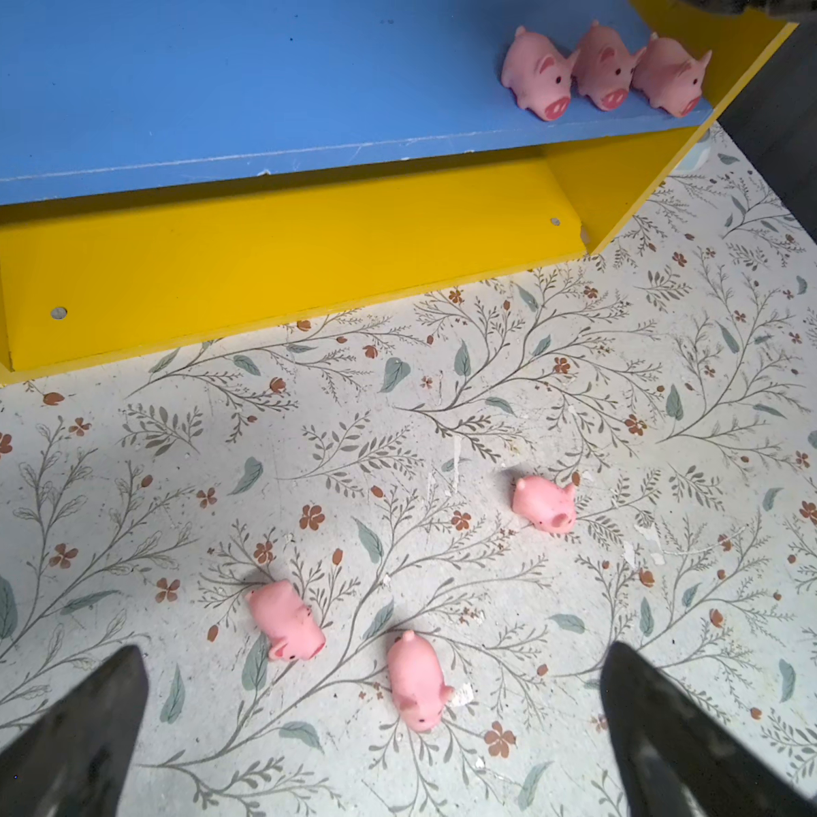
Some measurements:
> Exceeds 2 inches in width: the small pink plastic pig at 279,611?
no
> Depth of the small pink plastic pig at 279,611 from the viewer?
10.0 inches
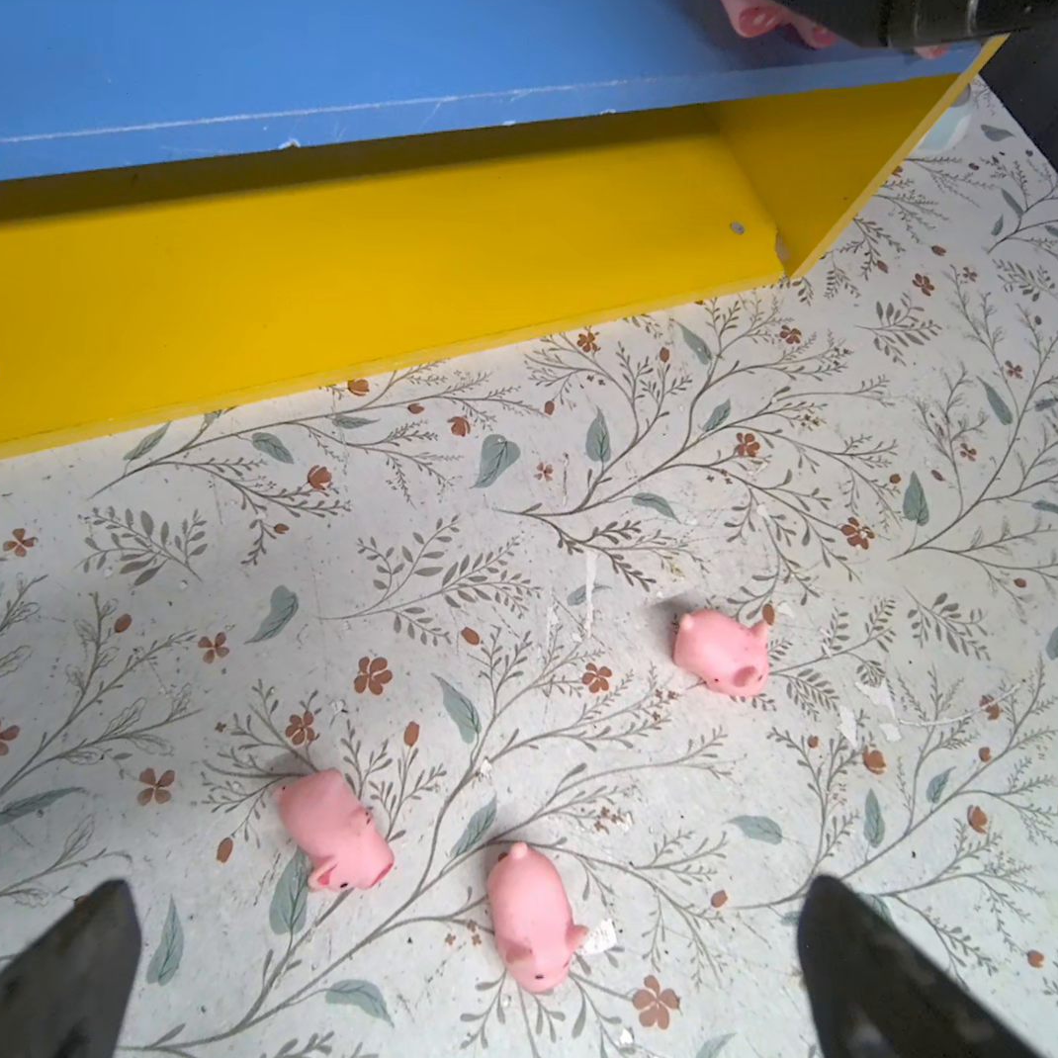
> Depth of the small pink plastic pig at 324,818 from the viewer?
9.6 inches
